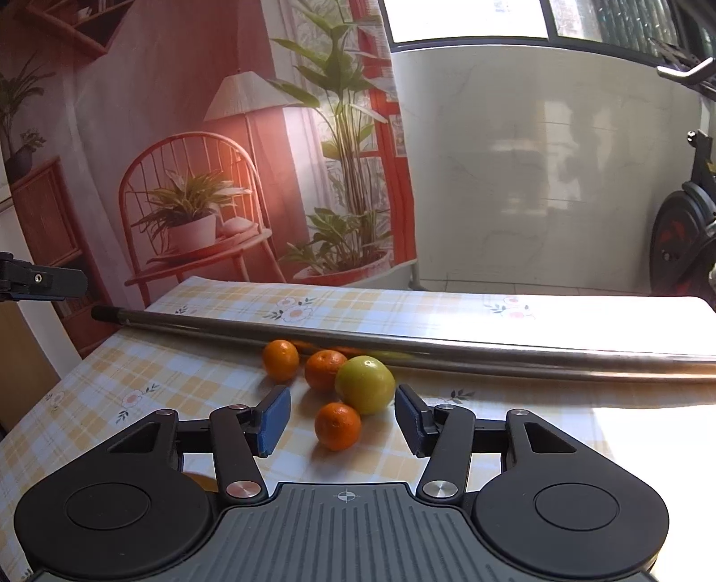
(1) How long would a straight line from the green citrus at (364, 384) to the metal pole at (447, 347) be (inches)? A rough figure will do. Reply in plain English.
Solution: Straight-line distance, the green citrus at (364, 384) to the metal pole at (447, 347): 3 inches.
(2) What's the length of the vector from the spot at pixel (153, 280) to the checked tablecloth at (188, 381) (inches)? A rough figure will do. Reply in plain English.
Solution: The checked tablecloth at (188, 381) lies at a distance from the spot at pixel (153, 280) of about 27 inches.
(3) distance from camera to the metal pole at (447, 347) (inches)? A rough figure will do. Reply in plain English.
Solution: The distance from the camera to the metal pole at (447, 347) comes out to 11 inches.
